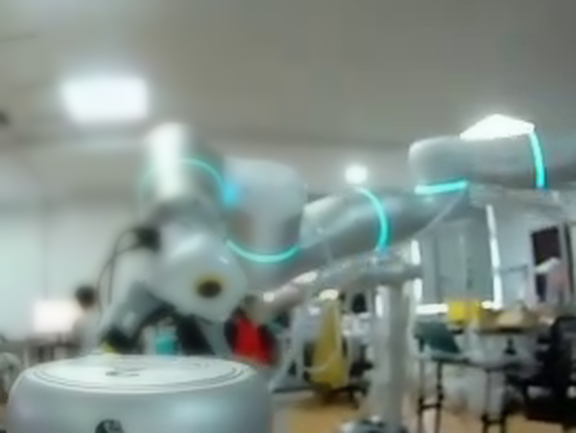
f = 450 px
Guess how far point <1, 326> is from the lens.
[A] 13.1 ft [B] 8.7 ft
[A] 13.1 ft
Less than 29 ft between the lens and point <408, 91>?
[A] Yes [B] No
[A] Yes
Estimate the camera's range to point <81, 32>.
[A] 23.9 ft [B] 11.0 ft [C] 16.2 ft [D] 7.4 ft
[D] 7.4 ft
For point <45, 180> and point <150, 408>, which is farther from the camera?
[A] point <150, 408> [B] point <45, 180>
[B] point <45, 180>
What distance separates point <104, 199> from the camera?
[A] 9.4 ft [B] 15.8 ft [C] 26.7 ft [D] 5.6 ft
[B] 15.8 ft
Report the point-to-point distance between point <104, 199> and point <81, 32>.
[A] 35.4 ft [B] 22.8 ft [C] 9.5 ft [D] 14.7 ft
[C] 9.5 ft
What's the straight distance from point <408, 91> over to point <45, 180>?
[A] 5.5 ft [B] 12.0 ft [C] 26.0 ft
[B] 12.0 ft
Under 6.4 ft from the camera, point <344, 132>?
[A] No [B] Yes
[A] No
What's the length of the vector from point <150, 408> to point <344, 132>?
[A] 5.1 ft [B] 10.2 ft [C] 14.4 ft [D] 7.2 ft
[C] 14.4 ft
